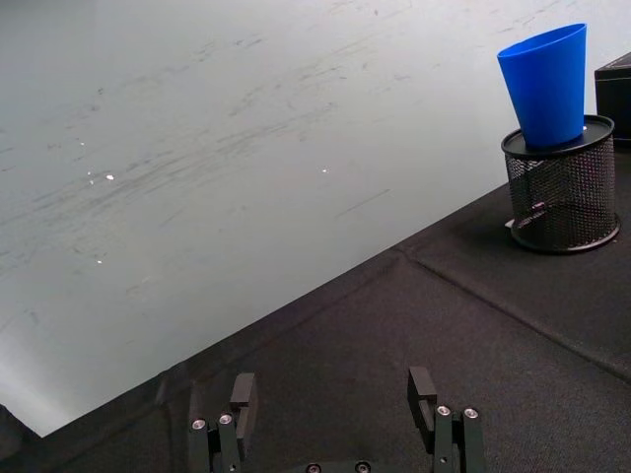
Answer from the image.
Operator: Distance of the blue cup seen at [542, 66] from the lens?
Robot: about 29.3 centimetres
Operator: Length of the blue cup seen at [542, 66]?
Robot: about 9.5 centimetres
